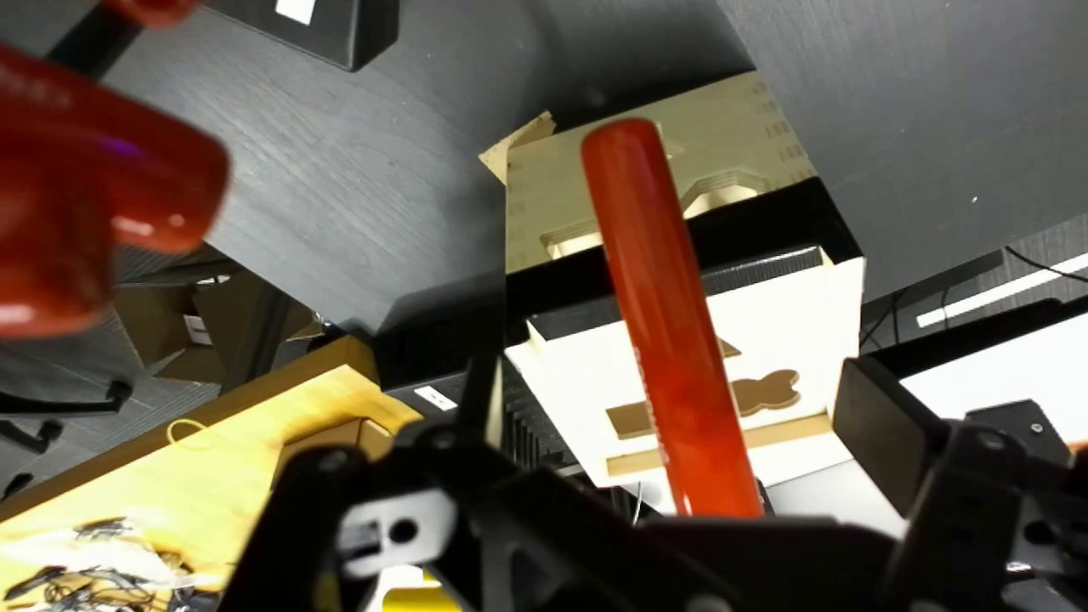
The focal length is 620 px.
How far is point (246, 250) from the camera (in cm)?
40.6
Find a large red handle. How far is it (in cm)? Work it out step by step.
Pixel: (636, 205)
Endpoints: (629, 335), (708, 313)
Span in the image = √((708 − 629)² + (335 − 313)²) = 82 px
True span ≈ 1.8 cm
Distance from the camera = focal length × true span ÷ span in the image = 620 × 1.8 ÷ 82 = 13.6 cm
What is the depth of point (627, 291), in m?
0.143
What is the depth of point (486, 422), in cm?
12.7
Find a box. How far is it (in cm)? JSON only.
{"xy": [360, 432], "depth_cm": 49.8}
